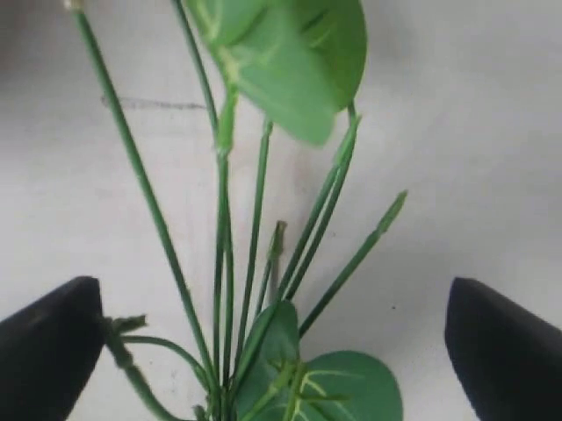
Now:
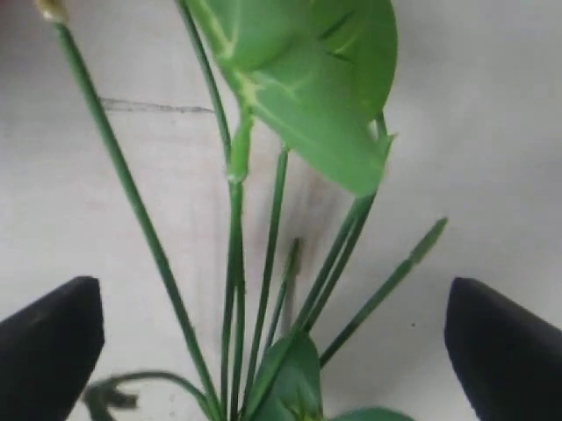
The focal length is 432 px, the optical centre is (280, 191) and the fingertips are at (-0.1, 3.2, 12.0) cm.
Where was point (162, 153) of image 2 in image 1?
[161, 147]
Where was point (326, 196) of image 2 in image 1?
[305, 185]
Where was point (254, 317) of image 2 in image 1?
[241, 295]
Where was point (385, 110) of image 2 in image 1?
[357, 99]
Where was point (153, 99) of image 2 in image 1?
[154, 96]
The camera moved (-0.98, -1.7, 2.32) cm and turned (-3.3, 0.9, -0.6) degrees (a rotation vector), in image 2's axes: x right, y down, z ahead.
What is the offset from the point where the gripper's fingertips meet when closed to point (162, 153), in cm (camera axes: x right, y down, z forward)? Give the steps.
Same point in image 1: (161, 147)
Lens distortion: small
Corrected for the turn = (161, 147) rotated by (3.3, -0.9, 0.6) degrees = (153, 120)
Disparity in y = 120 - 153 = -33 px
Pixels from centre = 120 - 191 = -71 px
Depth = (focal length * move down - pixels from centre * move ahead) / disparity = (432 * (-1.7) - (-71) * 2.32) / (-33) = (-734.4 - (-164.72)) / (-33) = -569.68 / (-33) = 17.3 cm
Right of the camera = (x - centre x) * depth / focal length = (162 - 280) * 17.3 / 432 = -4.7 cm
Down from the camera = (y - centre y) * depth / focal length = (153 - 191) * 17.3 / 432 = -1.5 cm
Offset = (right, down, depth) - fingertips = (-4.7, -1.5, 17.3) - (-0.1, 3.2, 12.0) = (-4.6, -4.7, 5.3) cm
Between the fingers? no
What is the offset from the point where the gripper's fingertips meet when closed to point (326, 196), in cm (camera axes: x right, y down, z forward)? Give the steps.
Same point in image 1: (305, 185)
Lens distortion: small
Corrected for the turn = (305, 185) rotated by (3.3, -0.9, 0.6) degrees = (298, 160)
Disparity in y = 160 - 196 = -36 px
Pixels from centre = 160 - 191 = -31 px
Depth = (focal length * move down - pixels from centre * move ahead) / disparity = (432 * (-1.7) - (-31) * 2.32) / (-36) = (-734.4 - (-71.92)) / (-36) = -662.48 / (-36) = 18.4 cm
Right of the camera = (x - centre x) * depth / focal length = (326 - 280) * 18.4 / 432 = 2.0 cm
Down from the camera = (y - centre y) * depth / focal length = (196 - 191) * 18.4 / 432 = 0.2 cm
Offset = (right, down, depth) - fingertips = (2.0, 0.2, 18.4) - (-0.1, 3.2, 12.0) = (2.1, -3.0, 6.4) cm
Between the fingers? no
